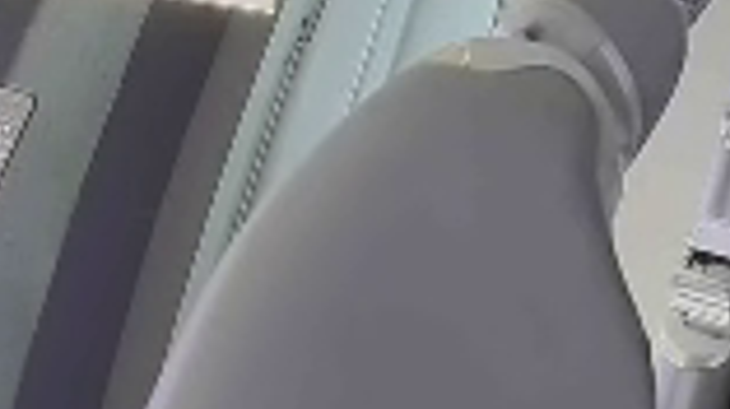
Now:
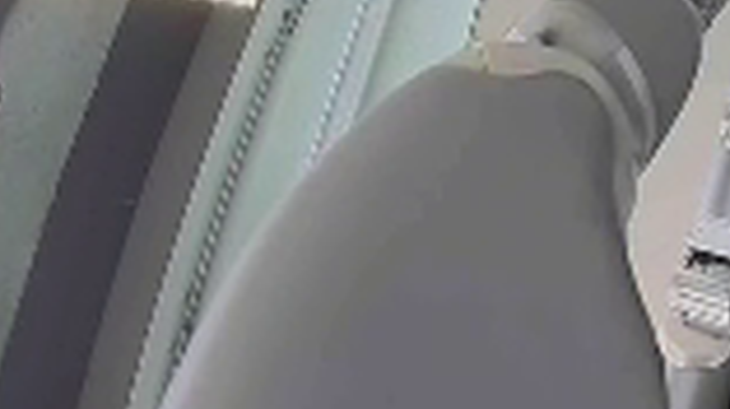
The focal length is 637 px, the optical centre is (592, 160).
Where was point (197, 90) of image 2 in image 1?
[217, 98]
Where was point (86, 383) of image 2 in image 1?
[108, 389]
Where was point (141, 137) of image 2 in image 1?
[162, 144]
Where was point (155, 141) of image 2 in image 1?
[175, 149]
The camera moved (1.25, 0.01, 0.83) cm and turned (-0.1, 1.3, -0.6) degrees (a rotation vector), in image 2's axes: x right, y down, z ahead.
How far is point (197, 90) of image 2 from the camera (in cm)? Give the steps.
Same point in image 1: (217, 98)
Lens distortion: too large to triangulate
Estimated depth ≈ 160.0 cm
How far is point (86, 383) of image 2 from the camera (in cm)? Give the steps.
Same point in image 1: (108, 389)
Lens distortion: too large to triangulate
Estimated depth ≈ 144.3 cm
